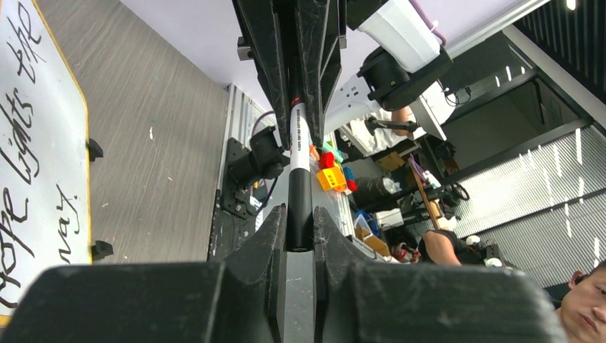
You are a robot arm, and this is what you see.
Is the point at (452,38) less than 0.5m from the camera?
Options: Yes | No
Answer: No
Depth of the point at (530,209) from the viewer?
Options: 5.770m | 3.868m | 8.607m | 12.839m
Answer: 3.868m
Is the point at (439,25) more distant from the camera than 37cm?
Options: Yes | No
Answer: Yes
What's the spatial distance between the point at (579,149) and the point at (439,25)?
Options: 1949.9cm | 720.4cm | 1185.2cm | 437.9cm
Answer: 437.9cm
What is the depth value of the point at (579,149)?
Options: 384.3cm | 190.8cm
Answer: 384.3cm
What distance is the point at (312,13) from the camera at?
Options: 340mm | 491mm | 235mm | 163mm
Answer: 163mm
